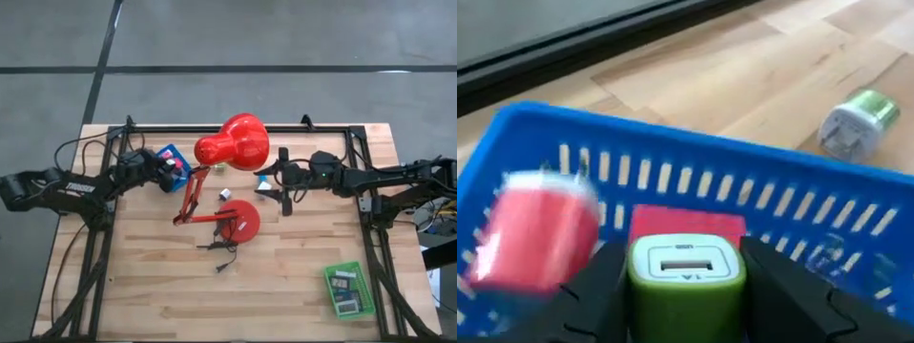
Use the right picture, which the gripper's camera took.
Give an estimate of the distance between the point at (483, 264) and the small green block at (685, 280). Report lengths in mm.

About 48mm

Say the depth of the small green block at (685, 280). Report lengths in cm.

About 8.5cm

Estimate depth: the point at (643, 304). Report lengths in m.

About 0.085m

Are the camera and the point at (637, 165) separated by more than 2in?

Yes

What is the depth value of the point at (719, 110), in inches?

About 9.7in

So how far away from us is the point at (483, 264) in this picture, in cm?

About 9.0cm

